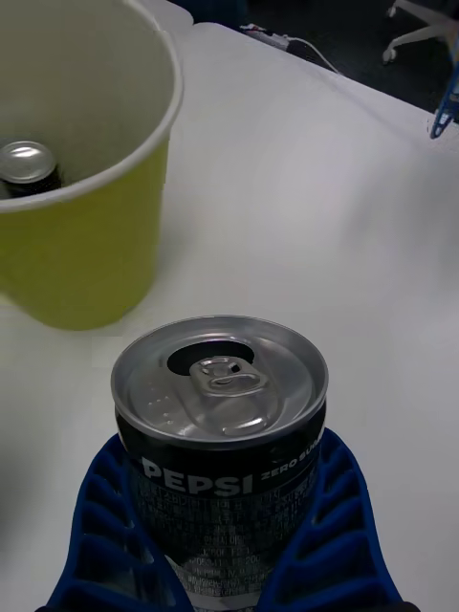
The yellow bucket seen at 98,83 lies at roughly 30 cm from the camera.
